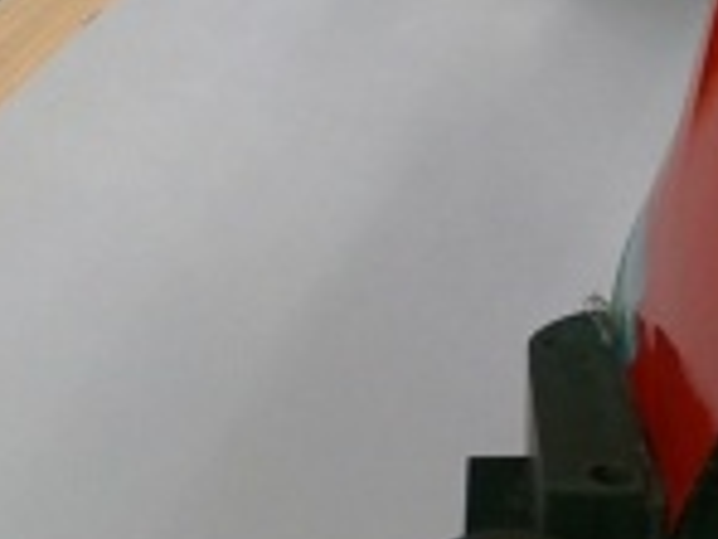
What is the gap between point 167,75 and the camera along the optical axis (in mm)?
452

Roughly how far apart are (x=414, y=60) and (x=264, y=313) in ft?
0.424

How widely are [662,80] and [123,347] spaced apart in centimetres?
21.3

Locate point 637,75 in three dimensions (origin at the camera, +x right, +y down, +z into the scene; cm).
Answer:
(10.5, -7.2, 38.7)

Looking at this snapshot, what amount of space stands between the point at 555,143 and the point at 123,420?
0.570 feet

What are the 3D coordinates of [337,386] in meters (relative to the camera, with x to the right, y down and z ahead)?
(-0.006, 0.036, 0.329)

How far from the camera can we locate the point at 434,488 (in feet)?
0.973

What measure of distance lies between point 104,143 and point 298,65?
8.2 centimetres

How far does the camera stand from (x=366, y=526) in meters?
0.294

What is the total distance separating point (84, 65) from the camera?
0.469m

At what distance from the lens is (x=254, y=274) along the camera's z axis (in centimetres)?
36.7

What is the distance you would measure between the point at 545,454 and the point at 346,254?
10.97 inches

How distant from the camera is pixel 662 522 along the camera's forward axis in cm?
8.0

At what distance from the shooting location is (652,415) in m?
0.091

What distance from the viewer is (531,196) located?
1.182 feet

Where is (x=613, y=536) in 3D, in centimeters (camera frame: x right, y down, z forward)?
(2.0, 2.1, 7.9)

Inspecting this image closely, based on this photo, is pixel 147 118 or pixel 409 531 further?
pixel 147 118

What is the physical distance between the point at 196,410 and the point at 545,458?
26.1 centimetres

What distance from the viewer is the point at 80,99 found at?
455 millimetres
